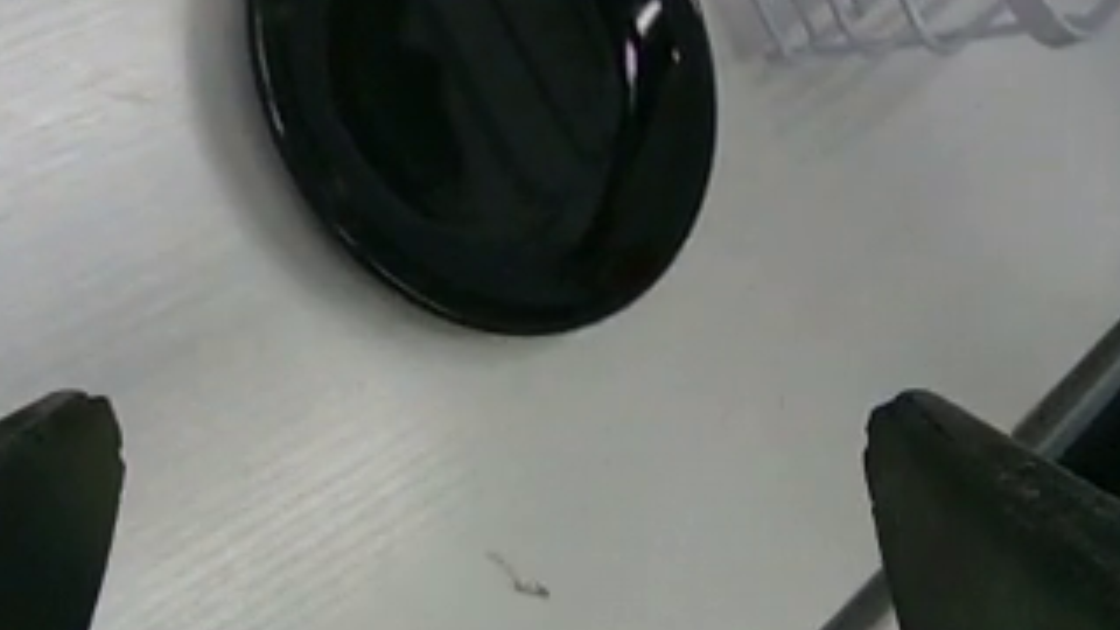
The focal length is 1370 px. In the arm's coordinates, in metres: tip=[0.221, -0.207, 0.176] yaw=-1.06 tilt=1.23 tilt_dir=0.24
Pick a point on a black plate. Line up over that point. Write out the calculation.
Black plate: pixel (477, 36)
Where the gripper would land: (17, 489)
Gap right in the image ≈ 0.108 m
Gap up in the image ≈ 0.124 m
Image right, in the arm's axes = (cos(yaw), sin(yaw)) = (cos(-1.06), sin(-1.06)) = (0.489, -0.872)
Image up, in the arm's axes = (-sin(yaw), cos(yaw)) = (0.872, 0.489)
Move = gap right * image right + gap up * image up = 0.108 * (0.489, -0.872) + 0.124 * (0.872, 0.489) = (0.161, -0.034) m
Goal = tip + move = (0.221, -0.207) + (0.161, -0.034) = (0.382, -0.241) m
Distance to move = sqrt(0.161^2 + (-0.034)^2) = 0.165 m
Lined up already (within 0.02 m)? 0.165 >= 0.02, so no
